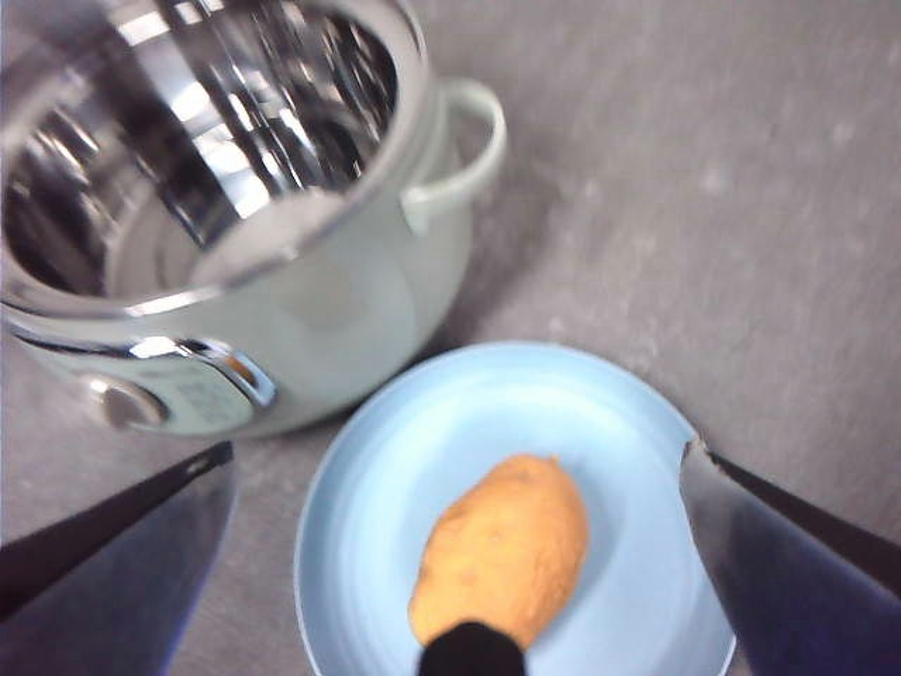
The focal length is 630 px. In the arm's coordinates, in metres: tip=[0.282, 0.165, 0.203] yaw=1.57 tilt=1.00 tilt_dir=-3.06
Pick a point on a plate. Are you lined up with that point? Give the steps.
Plate: pixel (410, 466)
Where the gripper would land if it went straight down: (501, 609)
Error right in the picture ≈ -0.049 m
Error up in the picture ≈ 0.082 m
Picture right, in the arm's axes = (cos(yaw), sin(yaw)) = (cos(1.57), sin(1.57)) = (0.001, 1.000)
Picture up, in the arm's axes = (-sin(yaw), cos(yaw)) = (-1.000, 0.001)
Move = error right · picture right + error up · picture up = -0.049 · (0.001, 1.000) + 0.082 · (-1.000, 0.001) = (-0.082, -0.049) m
Goal = tip + move = (0.282, 0.165) + (-0.082, -0.049) = (0.200, 0.116) m
Length of the move = √((-0.082)² + (-0.049)²) = 0.096 m
Lined up (within 0.02 m)? 0.096 ≥ 0.02, so no
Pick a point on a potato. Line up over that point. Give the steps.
Potato: pixel (506, 551)
Where the gripper would land if it went straight down: (501, 609)
Error right in the picture ≈ 0.002 m
Error up in the picture ≈ 0.021 m
Picture right, in the arm's axes = (cos(yaw), sin(yaw)) = (cos(1.57), sin(1.57)) = (0.001, 1.000)
Picture up, in the arm's axes = (-sin(yaw), cos(yaw)) = (-1.000, 0.001)
Move = error right · picture right + error up · picture up = 0.002 · (0.001, 1.000) + 0.021 · (-1.000, 0.001) = (-0.021, 0.002) m
Goal = tip + move = (0.282, 0.165) + (-0.021, 0.002) = (0.261, 0.167) m
Length of the move = √((-0.021)² + 0.002²) = 0.021 m
Lined up already (within 0.02 m)? 0.021 ≥ 0.02, so no
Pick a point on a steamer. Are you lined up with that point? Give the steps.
Steamer: pixel (213, 169)
Where the gripper would land if it went straight down: (501, 609)
Error right in the picture ≈ -0.170 m
Error up in the picture ≈ 0.258 m
Picture right, in the arm's axes = (cos(yaw), sin(yaw)) = (cos(1.57), sin(1.57)) = (0.001, 1.000)
Picture up, in the arm's axes = (-sin(yaw), cos(yaw)) = (-1.000, 0.001)
Move = error right · picture right + error up · picture up = -0.170 · (0.001, 1.000) + 0.258 · (-1.000, 0.001) = (-0.258, -0.170) m
Goal = tip + move = (0.282, 0.165) + (-0.258, -0.170) = (0.024, -0.005) m
Length of the move = √((-0.258)² + (-0.170)²) = 0.309 m
Lined up (within 0.02 m)? 0.309 ≥ 0.02, so no
